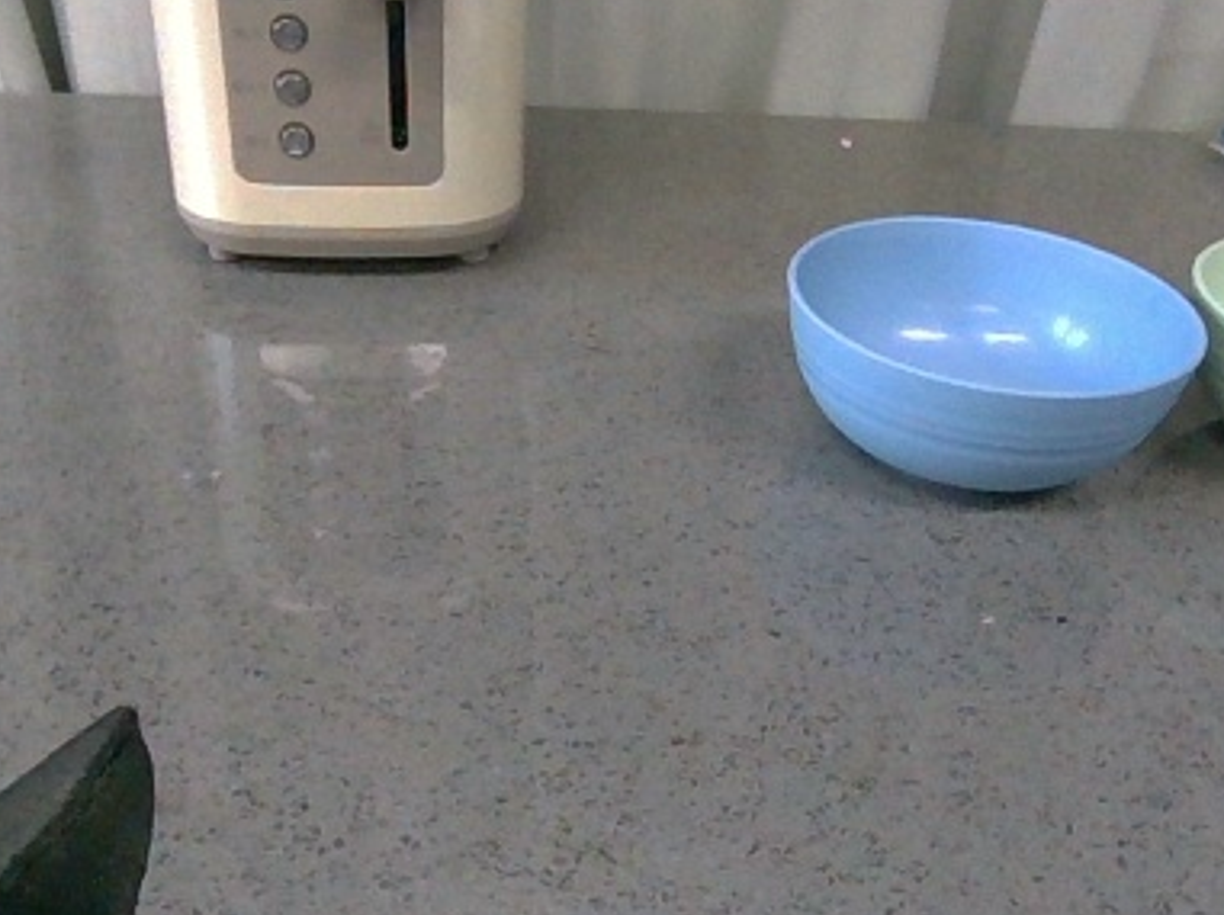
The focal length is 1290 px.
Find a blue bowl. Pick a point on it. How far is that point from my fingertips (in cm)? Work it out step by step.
Where the fingertips would meet: pixel (677, 757), depth ≈ 10.2 cm
Blue bowl: pixel (984, 354), depth ≈ 47.5 cm
Ahead = object depth - fingertip depth = 47.5 - 10.2 = 37.3 cm
Right of the fingertips ≈ 14.7 cm
Down from the fingertips ≈ -7.1 cm
Distance = sqrt(ahead^2 + right^2 + down^2) = sqrt(37.3^2 + 14.7^2 + (-7.1)^2) = 40.7 cm
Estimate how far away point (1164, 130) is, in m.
0.803
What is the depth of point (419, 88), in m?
0.503
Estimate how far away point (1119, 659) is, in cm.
35.8
